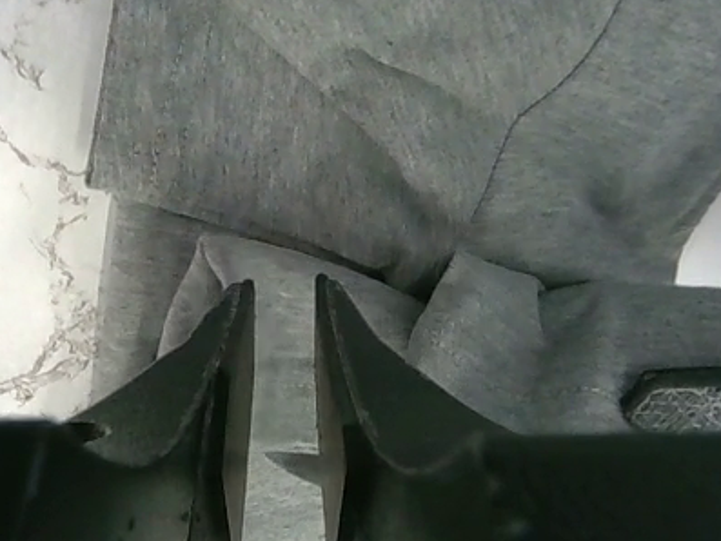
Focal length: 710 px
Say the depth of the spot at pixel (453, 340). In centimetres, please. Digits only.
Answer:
18.1
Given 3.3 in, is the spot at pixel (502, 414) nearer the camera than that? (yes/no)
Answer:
no
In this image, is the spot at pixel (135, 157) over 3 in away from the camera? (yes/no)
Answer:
yes
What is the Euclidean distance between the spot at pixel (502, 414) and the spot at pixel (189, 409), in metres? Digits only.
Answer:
0.110
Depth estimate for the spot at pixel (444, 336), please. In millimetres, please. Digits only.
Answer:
181
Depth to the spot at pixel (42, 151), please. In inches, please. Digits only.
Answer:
6.7
